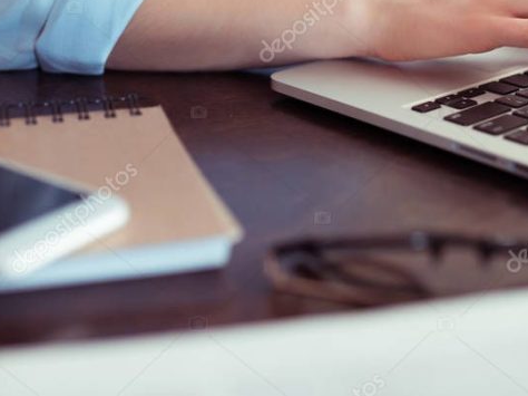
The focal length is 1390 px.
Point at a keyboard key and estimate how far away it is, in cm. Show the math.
Position in the image: (478, 114)
Edge pixels: (446, 119), (508, 107)
Size in pixels = √((508 − 446)² + (119 − 107)²) = 63 px
True size ≈ 3.0 cm
Distance = focal length × true size ÷ size in pixels = 1390 × 3.0 ÷ 63 = 66.2 cm
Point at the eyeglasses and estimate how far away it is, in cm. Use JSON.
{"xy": [441, 268], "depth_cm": 54.2}
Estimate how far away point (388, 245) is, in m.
0.547
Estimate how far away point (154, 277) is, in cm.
53.6
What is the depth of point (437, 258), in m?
0.547
